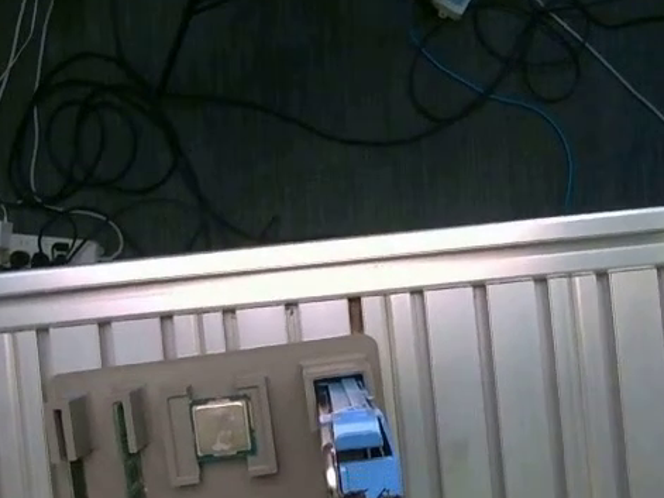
Width of the processor chip please. Around 1.3 in across.
